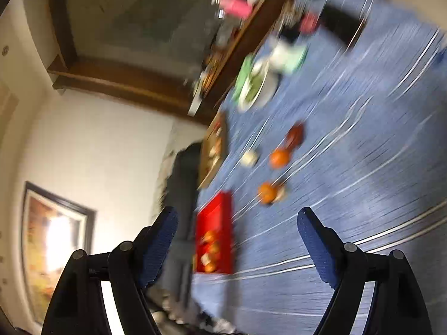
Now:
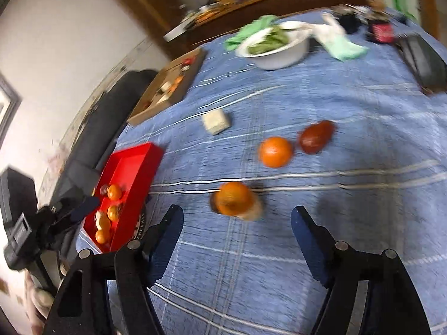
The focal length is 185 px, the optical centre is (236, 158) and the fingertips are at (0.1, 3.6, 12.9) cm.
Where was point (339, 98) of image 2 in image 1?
[300, 103]
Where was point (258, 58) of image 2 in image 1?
[253, 105]
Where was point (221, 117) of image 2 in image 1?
[253, 153]
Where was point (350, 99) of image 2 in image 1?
[305, 100]
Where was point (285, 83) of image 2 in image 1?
[273, 112]
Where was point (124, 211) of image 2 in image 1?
[221, 242]
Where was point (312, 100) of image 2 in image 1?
[288, 115]
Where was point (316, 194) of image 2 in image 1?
[309, 165]
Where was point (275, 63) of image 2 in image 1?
[264, 99]
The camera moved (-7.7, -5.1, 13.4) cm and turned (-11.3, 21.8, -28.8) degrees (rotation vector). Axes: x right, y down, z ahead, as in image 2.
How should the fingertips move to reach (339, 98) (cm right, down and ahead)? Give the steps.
Same point in image 1: (300, 103)
Lens distortion: too large to triangulate
Depth by eye ≈ 19.7 cm
Right of the camera ≈ 12.9 cm
Down from the camera ≈ -7.6 cm
From the fingertips = (right, down, depth) − fingertips = (12.9, -7.6, 19.7) − (0.1, 3.6, 12.9) = (12.8, -11.2, 6.8) cm
Between the fingers? no
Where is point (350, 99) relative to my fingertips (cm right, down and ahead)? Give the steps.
Same point in image 1: (305, 100)
Lens distortion: too large to triangulate
Depth by eye ≈ 18.7 cm
Right of the camera ≈ 14.0 cm
Down from the camera ≈ -7.2 cm
From the fingertips = (right, down, depth) − fingertips = (14.0, -7.2, 18.7) − (0.1, 3.6, 12.9) = (13.9, -10.8, 5.8) cm
Between the fingers? no
